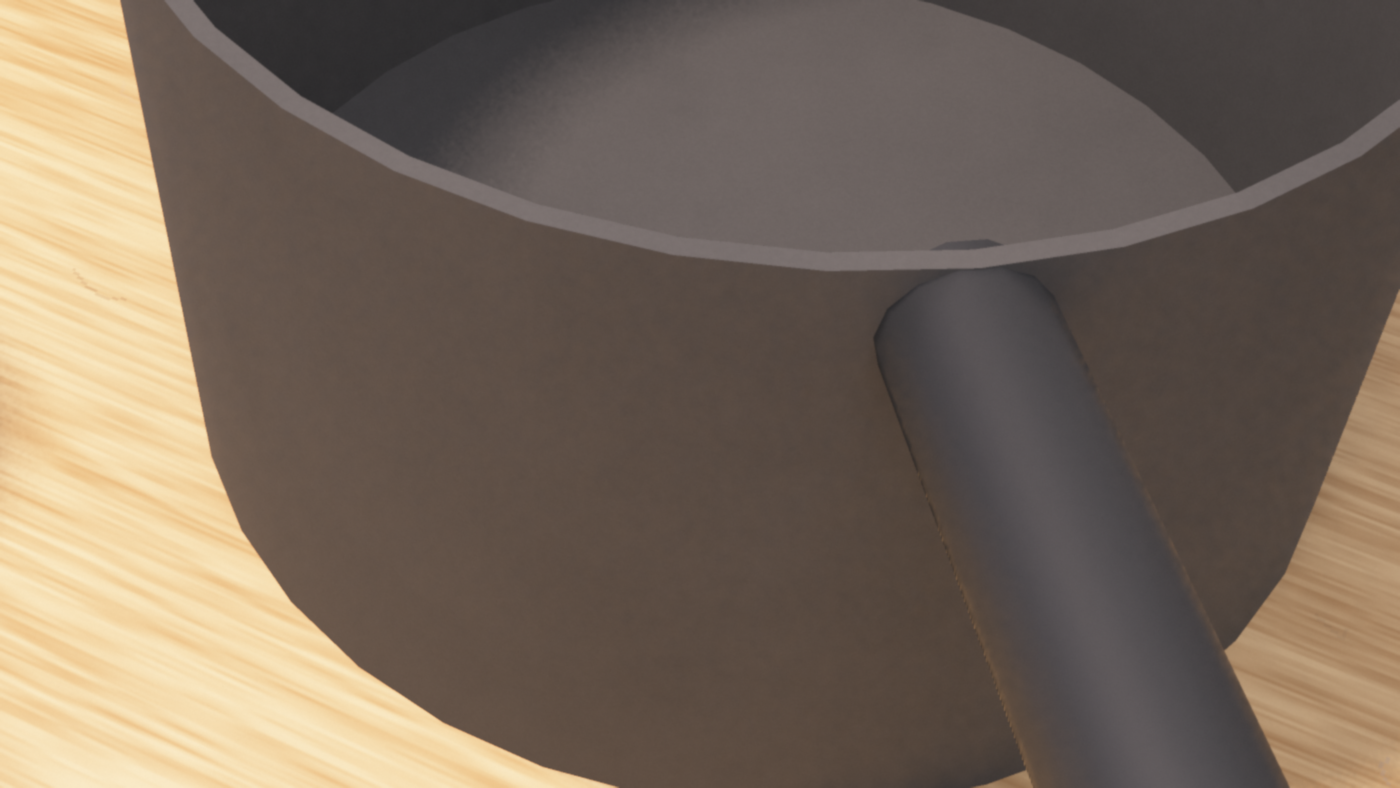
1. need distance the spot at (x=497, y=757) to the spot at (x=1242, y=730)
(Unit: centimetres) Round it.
17 centimetres
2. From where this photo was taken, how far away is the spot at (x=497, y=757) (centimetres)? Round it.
37 centimetres
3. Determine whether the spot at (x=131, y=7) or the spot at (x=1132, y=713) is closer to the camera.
The spot at (x=1132, y=713)
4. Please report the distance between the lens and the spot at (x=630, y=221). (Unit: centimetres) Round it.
44 centimetres
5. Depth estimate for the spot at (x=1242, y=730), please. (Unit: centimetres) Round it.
23 centimetres
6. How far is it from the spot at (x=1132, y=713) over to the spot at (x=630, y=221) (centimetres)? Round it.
23 centimetres
